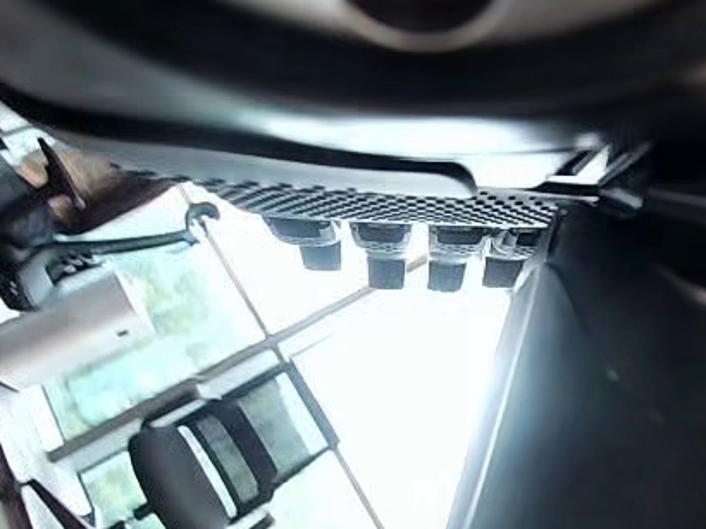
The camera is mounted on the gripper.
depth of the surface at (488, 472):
5.8 centimeters
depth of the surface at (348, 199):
8.0 centimeters
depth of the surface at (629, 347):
5.0 centimeters
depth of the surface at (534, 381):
5.7 centimeters
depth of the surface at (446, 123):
5.0 centimeters
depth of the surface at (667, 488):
4.2 centimeters
